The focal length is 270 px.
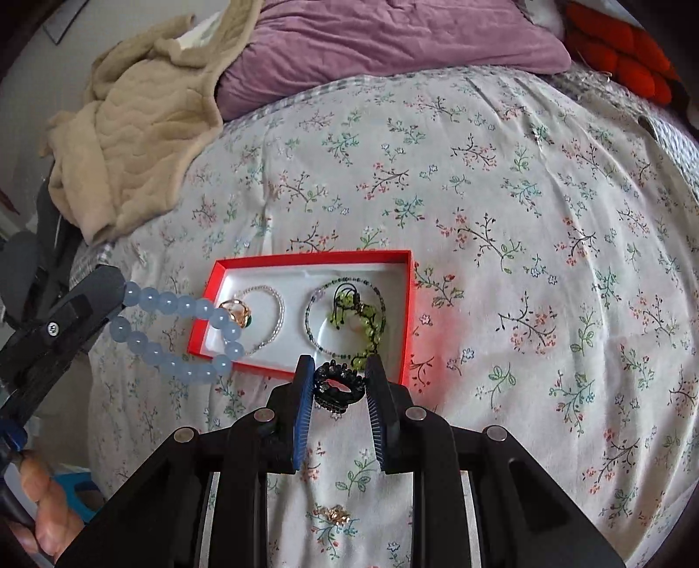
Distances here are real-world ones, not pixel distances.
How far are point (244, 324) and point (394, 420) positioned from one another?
0.168 meters

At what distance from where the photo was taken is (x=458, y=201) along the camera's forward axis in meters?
0.238

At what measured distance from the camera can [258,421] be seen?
0.074 meters

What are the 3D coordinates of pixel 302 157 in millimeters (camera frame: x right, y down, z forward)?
(-51, -179, 315)

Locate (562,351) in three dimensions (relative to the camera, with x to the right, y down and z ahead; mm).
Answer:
(172, 44, 154)

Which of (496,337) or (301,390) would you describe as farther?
(496,337)

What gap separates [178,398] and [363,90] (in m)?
0.496

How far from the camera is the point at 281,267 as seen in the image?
227mm

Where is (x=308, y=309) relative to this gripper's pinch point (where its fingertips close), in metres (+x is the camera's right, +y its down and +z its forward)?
(-0.027, -0.026, 0.076)

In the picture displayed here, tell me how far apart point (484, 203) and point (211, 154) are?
45.2 cm

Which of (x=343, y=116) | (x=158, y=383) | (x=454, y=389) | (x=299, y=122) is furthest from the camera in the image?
(x=299, y=122)

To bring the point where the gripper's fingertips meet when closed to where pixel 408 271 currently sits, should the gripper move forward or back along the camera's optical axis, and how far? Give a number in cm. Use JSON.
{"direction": "forward", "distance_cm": 4.5}

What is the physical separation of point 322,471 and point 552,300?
233 millimetres

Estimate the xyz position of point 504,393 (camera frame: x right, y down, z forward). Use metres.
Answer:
(0.118, 0.071, 0.160)

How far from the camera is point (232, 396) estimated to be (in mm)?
234

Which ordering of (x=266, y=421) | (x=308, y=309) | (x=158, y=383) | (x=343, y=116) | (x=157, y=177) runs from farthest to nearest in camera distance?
(x=157, y=177), (x=343, y=116), (x=158, y=383), (x=308, y=309), (x=266, y=421)

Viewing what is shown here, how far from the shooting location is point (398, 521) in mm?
145

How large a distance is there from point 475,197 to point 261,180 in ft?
0.879

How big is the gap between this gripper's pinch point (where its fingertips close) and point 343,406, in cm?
1.9

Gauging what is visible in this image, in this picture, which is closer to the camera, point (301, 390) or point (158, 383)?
point (301, 390)

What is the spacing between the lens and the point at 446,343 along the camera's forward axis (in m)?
0.195

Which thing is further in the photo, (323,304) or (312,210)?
(312,210)

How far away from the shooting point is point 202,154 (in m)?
0.421

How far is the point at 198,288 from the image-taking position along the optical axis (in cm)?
30.5

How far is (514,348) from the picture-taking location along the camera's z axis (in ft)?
0.566

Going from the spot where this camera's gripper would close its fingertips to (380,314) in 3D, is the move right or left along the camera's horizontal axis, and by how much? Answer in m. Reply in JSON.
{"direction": "right", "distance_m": 0.026}

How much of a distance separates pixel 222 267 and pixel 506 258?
0.869ft
